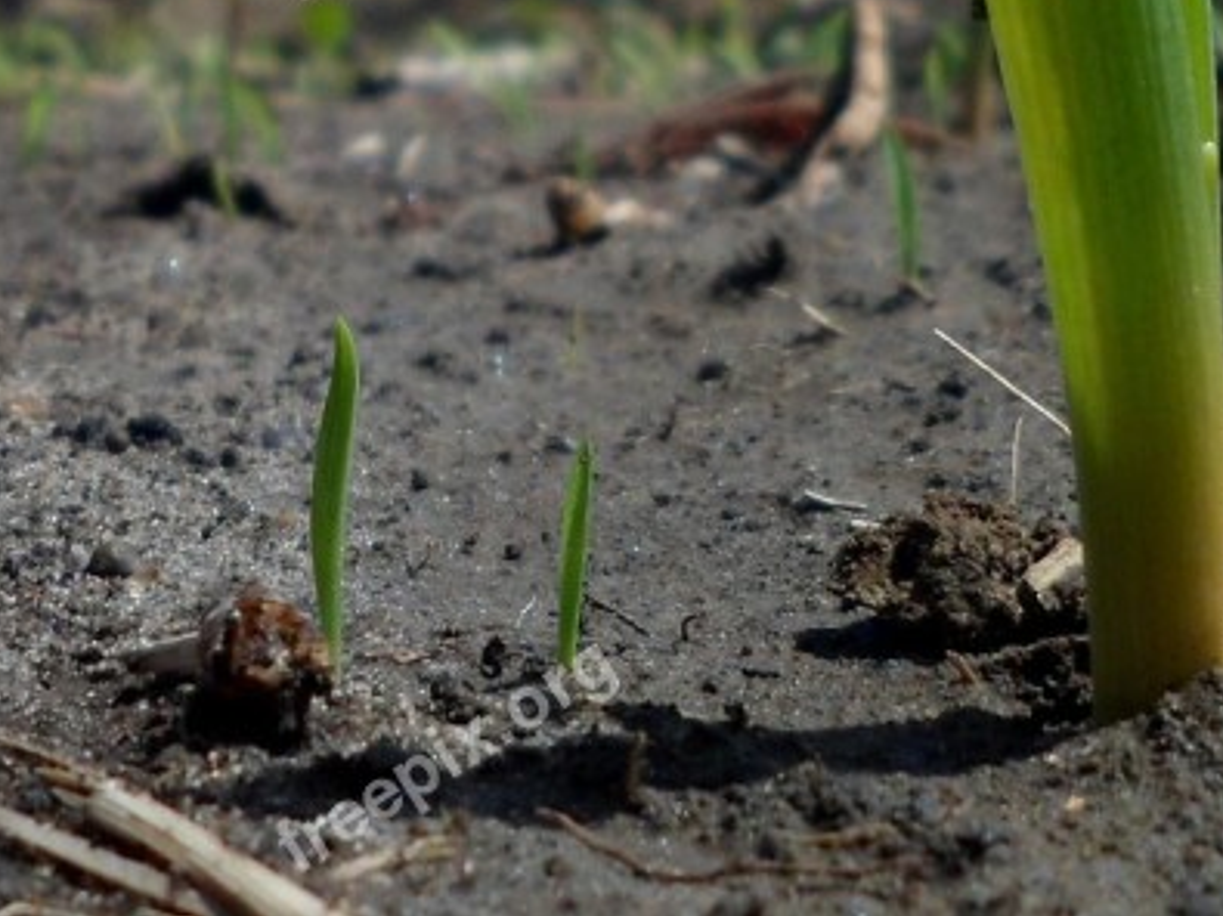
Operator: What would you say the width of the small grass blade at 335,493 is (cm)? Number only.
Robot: 0.3
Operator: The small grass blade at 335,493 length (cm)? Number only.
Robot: 2.8
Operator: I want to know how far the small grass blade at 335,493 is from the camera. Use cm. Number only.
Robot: 27.4
